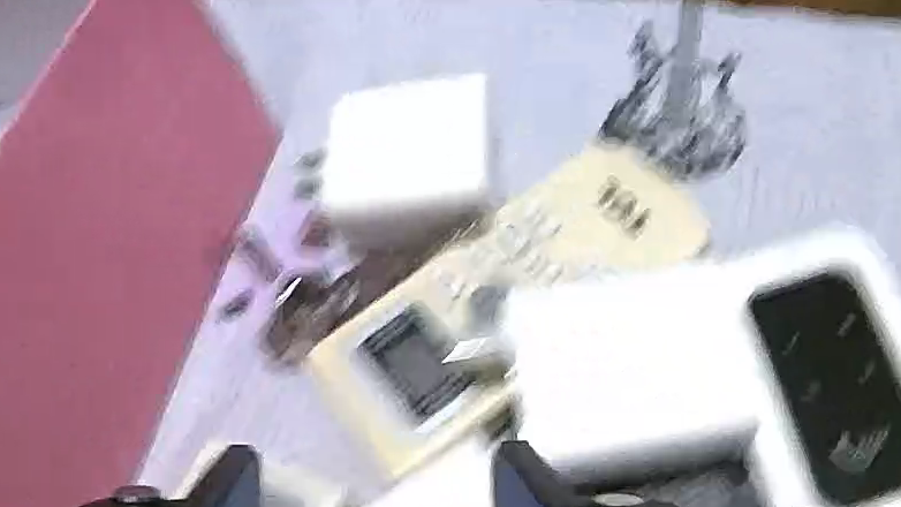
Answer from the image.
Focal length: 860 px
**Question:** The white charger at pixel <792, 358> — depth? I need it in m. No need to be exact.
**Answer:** 0.21 m

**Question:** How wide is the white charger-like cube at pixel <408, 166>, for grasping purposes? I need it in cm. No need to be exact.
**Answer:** 5 cm

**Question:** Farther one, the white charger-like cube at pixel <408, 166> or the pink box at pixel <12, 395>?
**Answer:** the white charger-like cube

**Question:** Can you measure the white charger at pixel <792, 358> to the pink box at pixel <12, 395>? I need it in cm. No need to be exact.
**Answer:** 21 cm

